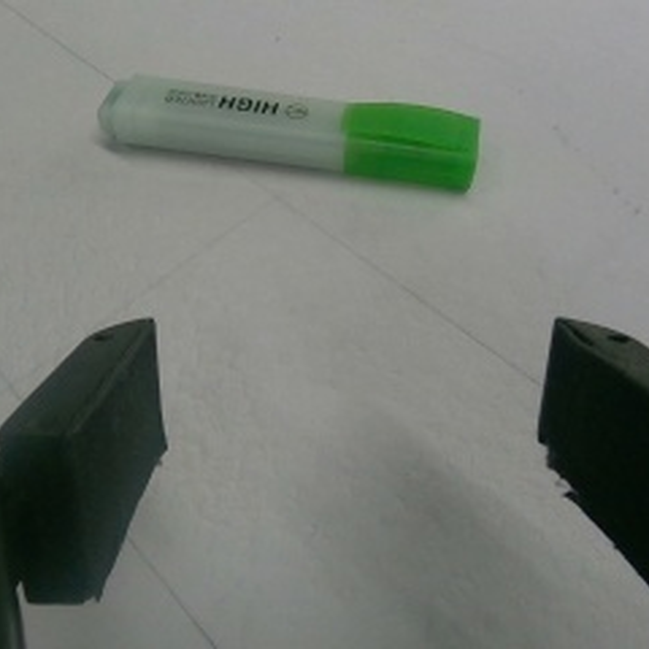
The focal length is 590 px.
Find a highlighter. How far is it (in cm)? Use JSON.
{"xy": [287, 128], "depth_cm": 18.1}
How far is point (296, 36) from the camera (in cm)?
23.2
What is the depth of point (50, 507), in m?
0.067
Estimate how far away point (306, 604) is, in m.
0.120
